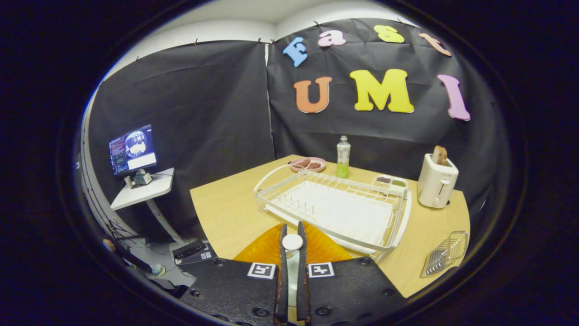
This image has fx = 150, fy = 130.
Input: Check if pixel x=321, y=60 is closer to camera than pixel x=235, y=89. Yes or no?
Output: yes
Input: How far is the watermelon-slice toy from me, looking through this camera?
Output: This image doesn't seem to have a watermelon-slice toy in it.
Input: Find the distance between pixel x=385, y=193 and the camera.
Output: 17.2 inches
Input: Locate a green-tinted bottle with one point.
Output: x=343, y=157
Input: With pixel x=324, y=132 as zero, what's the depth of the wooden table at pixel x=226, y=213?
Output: -19.8 inches
